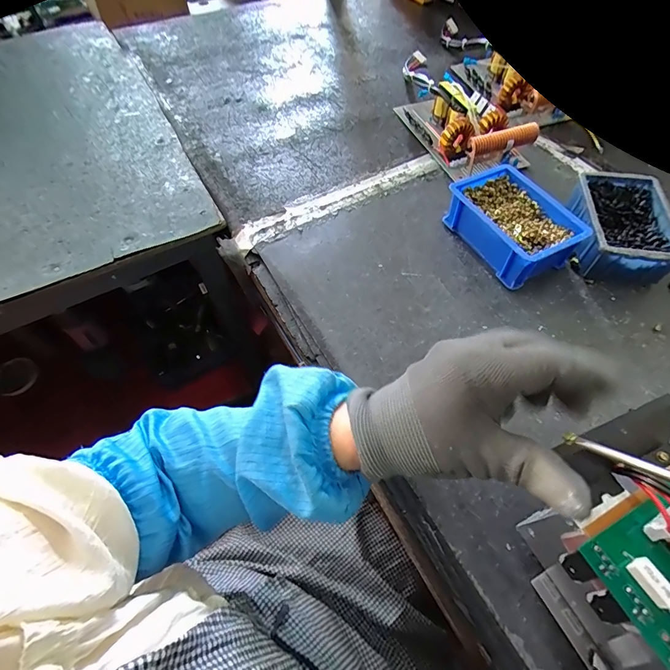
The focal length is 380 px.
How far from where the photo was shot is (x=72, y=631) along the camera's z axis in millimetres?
165

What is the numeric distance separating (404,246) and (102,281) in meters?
0.390

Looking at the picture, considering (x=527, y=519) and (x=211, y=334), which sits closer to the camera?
(x=527, y=519)

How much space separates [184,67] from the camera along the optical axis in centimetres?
76.2

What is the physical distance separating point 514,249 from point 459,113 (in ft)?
0.988

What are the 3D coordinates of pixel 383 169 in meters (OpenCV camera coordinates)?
(0.075, -0.256, 0.586)

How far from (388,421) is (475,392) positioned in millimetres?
54

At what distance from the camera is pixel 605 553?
22.0cm

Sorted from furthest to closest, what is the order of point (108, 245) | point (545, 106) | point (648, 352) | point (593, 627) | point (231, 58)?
point (231, 58) → point (545, 106) → point (108, 245) → point (648, 352) → point (593, 627)

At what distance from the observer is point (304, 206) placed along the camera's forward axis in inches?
20.99

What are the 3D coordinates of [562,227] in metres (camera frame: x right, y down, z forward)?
(0.272, -0.129, 0.452)

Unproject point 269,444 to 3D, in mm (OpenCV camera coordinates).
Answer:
(-44, 72, 251)

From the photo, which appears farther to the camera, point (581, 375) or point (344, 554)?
point (344, 554)

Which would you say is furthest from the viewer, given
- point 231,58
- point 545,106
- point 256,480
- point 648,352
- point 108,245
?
point 231,58

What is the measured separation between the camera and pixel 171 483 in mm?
267

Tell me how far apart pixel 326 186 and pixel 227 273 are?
8.16 inches

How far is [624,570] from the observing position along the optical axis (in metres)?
0.216

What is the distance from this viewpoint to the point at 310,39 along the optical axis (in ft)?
2.822

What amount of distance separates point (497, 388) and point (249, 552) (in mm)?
360

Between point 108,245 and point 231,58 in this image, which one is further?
point 231,58

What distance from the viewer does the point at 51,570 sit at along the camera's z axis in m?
0.179

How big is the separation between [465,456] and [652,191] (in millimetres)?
499

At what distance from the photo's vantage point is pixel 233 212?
0.519 m
